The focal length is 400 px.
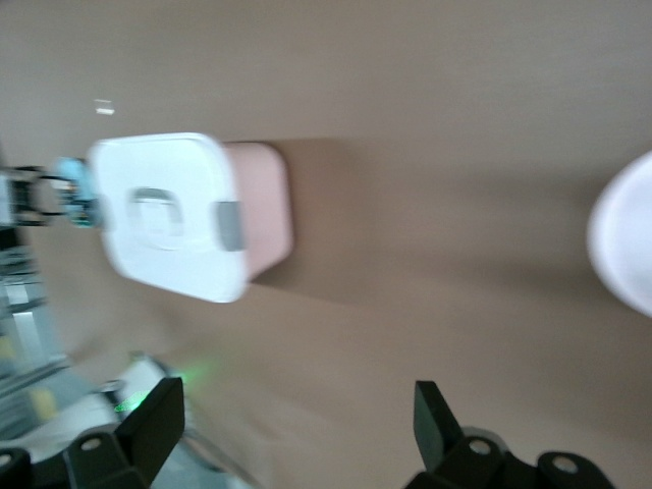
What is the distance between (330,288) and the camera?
2.085ft

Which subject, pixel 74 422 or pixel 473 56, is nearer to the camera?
pixel 473 56

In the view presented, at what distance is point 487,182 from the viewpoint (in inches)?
18.15

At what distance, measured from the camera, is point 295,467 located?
0.811 meters

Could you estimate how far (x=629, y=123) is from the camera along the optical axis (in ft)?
1.229

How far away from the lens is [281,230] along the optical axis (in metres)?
0.629

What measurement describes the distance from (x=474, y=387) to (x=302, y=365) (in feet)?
1.012

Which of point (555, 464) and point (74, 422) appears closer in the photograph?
point (555, 464)

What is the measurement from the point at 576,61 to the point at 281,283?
20.21 inches

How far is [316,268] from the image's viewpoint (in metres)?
0.640

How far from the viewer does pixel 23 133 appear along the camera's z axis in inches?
44.80

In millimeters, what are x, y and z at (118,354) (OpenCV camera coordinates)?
(-620, 319, 1155)

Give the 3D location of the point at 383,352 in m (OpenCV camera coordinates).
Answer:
(0.085, 0.165, 0.609)

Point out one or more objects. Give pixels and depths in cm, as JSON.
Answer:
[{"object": "box", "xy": [169, 214], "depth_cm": 55.9}, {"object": "white plate", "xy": [627, 246], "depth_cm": 39.3}]

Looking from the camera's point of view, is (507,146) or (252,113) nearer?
(507,146)

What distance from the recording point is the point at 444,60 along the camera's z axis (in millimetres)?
452

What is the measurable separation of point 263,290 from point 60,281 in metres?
0.924

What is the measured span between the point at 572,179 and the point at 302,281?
0.415m
